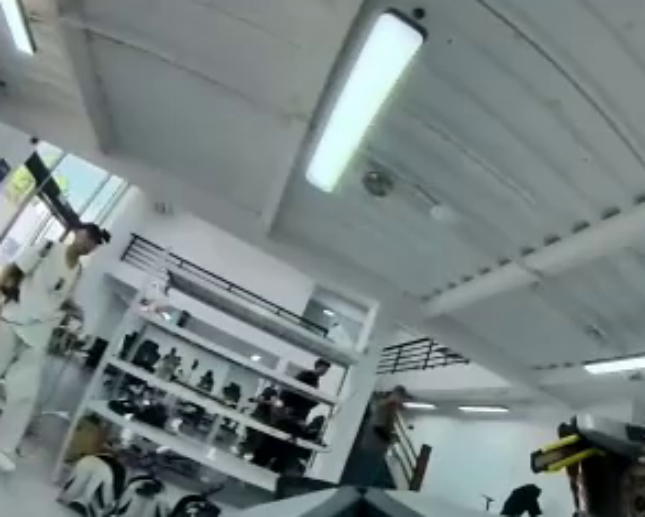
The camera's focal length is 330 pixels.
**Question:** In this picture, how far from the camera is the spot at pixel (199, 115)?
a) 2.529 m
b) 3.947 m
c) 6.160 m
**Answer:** a

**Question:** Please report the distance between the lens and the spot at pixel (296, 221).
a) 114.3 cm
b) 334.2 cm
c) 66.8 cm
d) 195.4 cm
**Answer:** b

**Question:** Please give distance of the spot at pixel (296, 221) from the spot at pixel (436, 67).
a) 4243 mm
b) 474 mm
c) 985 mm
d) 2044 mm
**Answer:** d

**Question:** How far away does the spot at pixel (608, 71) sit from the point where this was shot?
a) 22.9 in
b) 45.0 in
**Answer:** b

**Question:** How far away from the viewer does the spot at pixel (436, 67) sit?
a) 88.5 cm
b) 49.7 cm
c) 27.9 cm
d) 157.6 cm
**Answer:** d

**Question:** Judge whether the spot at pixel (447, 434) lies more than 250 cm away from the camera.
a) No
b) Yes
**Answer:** b

